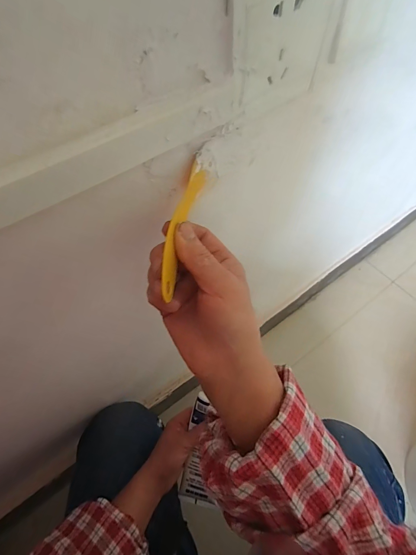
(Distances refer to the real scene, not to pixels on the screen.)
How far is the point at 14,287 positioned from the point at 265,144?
22.9cm

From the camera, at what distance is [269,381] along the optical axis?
8.40 inches

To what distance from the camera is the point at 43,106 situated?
12.5 centimetres

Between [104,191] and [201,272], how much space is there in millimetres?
83

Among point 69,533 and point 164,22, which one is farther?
point 69,533

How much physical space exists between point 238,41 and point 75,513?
0.511 metres

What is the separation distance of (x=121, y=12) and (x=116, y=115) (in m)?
0.045

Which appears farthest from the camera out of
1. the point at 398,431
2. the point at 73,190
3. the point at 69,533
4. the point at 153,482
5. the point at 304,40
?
the point at 398,431

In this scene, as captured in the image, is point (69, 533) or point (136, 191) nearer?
point (136, 191)

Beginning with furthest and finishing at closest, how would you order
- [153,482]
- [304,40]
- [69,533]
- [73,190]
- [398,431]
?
1. [398,431]
2. [153,482]
3. [69,533]
4. [304,40]
5. [73,190]

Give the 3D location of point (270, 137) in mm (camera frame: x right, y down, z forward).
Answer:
(54, -123, 248)

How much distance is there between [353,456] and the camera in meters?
0.460

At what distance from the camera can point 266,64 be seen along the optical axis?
0.179 m

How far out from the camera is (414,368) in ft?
2.530

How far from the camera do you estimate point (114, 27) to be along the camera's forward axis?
0.121 meters

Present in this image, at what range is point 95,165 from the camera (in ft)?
0.494

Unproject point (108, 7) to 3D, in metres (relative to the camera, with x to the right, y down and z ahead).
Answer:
(-0.044, -0.117, 0.115)

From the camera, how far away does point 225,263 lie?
22.7 centimetres

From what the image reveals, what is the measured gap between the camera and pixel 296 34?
0.579ft

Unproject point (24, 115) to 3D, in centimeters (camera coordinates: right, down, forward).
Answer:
(-8.4, -7.4, 12.3)

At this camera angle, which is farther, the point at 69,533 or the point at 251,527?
the point at 69,533

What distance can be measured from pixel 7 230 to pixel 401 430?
0.870 m

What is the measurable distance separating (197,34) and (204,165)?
0.083 meters
